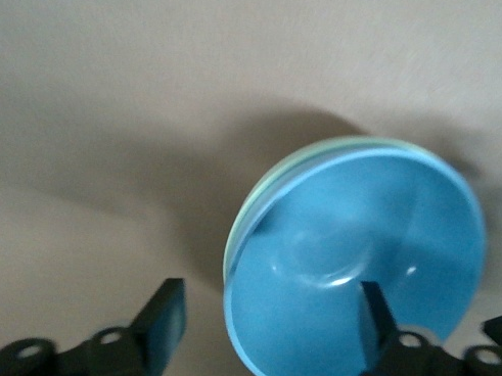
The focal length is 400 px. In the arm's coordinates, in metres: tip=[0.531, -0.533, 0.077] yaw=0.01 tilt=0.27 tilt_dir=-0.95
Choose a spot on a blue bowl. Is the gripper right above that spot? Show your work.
Blue bowl: pixel (361, 259)
Where the gripper would land: (260, 237)
Offset right in the picture ≈ 0.060 m
Offset up in the picture ≈ -0.023 m
Picture right, in the arm's axes = (cos(yaw), sin(yaw)) = (cos(0.01), sin(0.01)) = (1.000, 0.010)
Picture up, in the arm's axes = (-sin(yaw), cos(yaw)) = (-0.010, 1.000)
Move = offset right · picture right + offset up · picture up = 0.060 · (1.000, 0.010) + (-0.023) · (-0.010, 1.000) = (0.060, -0.022) m
New position = tip + move = (0.531, -0.533) + (0.060, -0.022) = (0.591, -0.555) m
Distance to move = √(0.060² + (-0.022)²) = 0.064 m
Lined up (within 0.02 m)? 0.064 ≥ 0.02, so no
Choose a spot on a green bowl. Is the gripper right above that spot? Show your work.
Green bowl: pixel (258, 193)
Where the gripper would land: (260, 237)
Offset right in the picture ≈ -0.003 m
Offset up in the picture ≈ 0.043 m
Picture right, in the arm's axes = (cos(yaw), sin(yaw)) = (cos(0.01), sin(0.01)) = (1.000, 0.010)
Picture up, in the arm's axes = (-sin(yaw), cos(yaw)) = (-0.010, 1.000)
Move = offset right · picture right + offset up · picture up = -0.003 · (1.000, 0.010) + 0.043 · (-0.010, 1.000) = (-0.003, 0.043) m
New position = tip + move = (0.531, -0.533) + (-0.003, 0.043) = (0.528, -0.490) m
Distance to move = √((-0.003)² + 0.043²) = 0.043 m
Lined up (within 0.02 m)? 0.043 ≥ 0.02, so no
